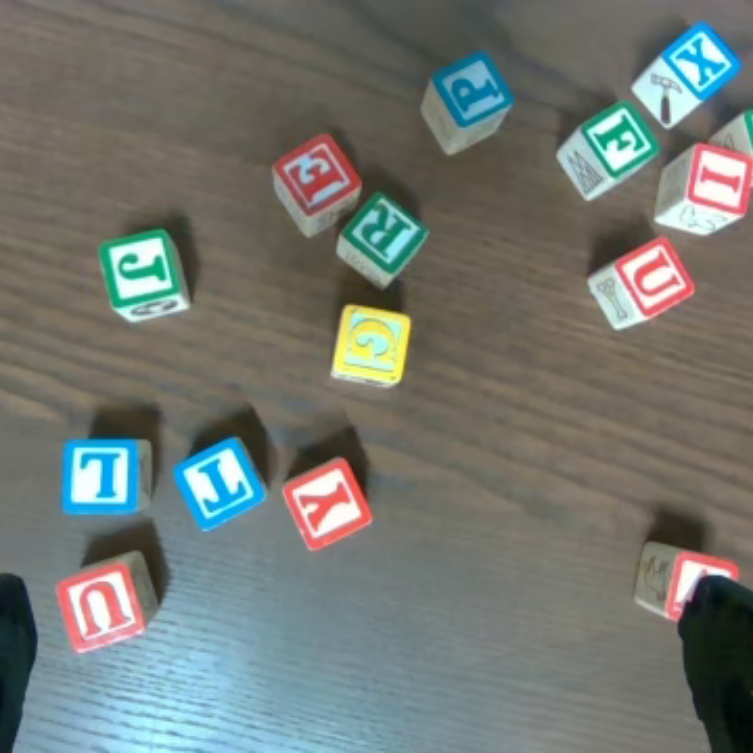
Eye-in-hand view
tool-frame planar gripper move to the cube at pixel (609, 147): Right: 11.8 centimeters, up: 3.0 centimeters.
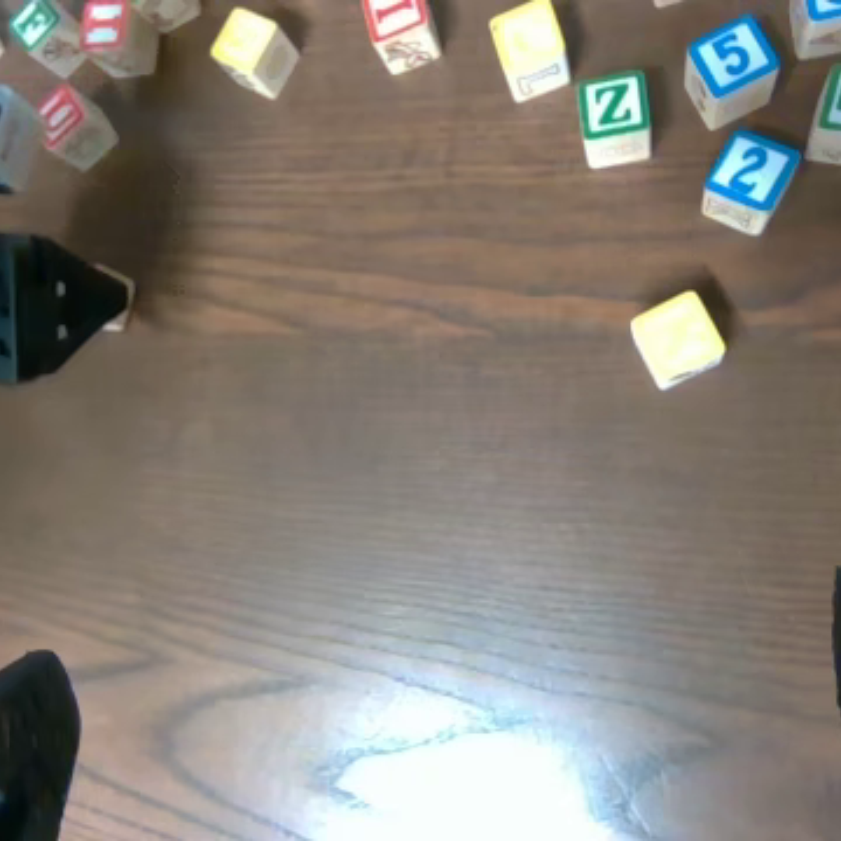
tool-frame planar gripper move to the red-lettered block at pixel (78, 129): Left: 20.4 centimeters, up: 4.2 centimeters.
